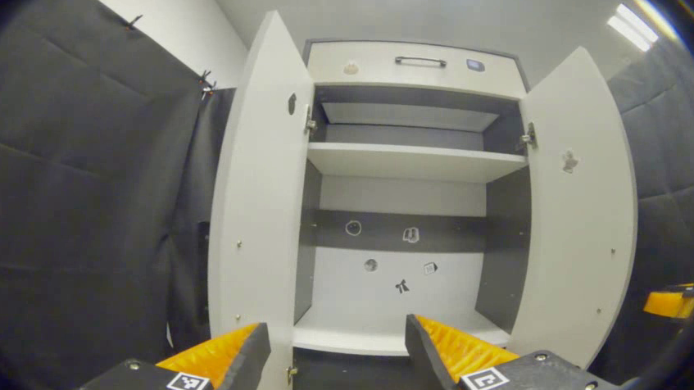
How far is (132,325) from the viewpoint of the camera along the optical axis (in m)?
0.615

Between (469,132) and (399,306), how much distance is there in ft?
2.360

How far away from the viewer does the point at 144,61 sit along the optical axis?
0.741 meters

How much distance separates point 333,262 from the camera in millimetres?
814

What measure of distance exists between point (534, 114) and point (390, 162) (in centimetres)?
37.7

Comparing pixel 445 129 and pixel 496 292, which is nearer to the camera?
pixel 496 292

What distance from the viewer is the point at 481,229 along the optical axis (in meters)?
0.783

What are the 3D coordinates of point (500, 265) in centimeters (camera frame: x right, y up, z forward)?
(43.9, -22.8, 63.2)

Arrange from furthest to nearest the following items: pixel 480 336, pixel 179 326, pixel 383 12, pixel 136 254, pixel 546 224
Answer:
pixel 383 12 > pixel 179 326 > pixel 136 254 > pixel 480 336 > pixel 546 224

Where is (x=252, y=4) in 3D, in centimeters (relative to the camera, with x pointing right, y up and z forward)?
(-83.3, 199.2, 167.3)

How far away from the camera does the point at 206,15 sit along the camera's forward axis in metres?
1.518

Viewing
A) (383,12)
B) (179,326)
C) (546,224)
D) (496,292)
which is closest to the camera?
(546,224)

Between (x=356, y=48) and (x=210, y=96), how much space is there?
100.9 centimetres

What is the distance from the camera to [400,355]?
49.0 cm

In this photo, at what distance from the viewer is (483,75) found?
525 mm

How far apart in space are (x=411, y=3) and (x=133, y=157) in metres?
2.339

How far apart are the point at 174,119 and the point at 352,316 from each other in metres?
1.205

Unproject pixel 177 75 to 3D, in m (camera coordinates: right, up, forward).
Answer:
(-0.835, 0.677, 0.973)

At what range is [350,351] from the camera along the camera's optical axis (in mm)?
500

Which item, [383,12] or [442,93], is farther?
[383,12]

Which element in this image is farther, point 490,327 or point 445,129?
point 445,129

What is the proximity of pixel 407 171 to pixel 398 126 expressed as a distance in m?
0.233

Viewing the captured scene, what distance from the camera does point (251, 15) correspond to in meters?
1.826
